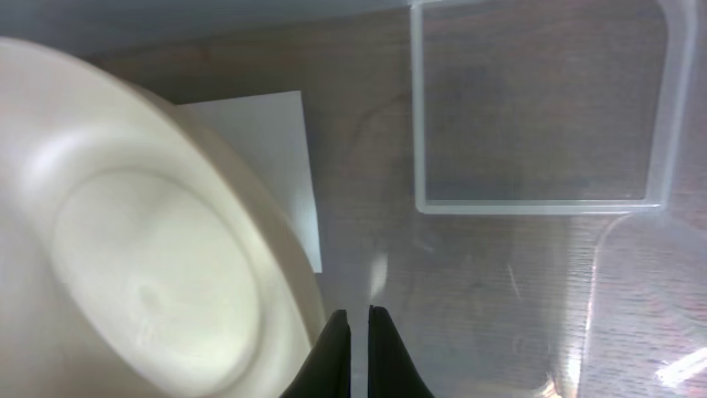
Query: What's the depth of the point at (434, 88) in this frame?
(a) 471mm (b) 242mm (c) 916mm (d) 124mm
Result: (d)
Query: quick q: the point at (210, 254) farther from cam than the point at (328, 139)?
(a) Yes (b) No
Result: (a)
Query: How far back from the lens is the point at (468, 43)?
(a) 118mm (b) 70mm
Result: (a)
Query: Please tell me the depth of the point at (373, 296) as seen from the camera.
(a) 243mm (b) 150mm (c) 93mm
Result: (b)
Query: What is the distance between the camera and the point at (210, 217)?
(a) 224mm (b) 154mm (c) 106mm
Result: (b)
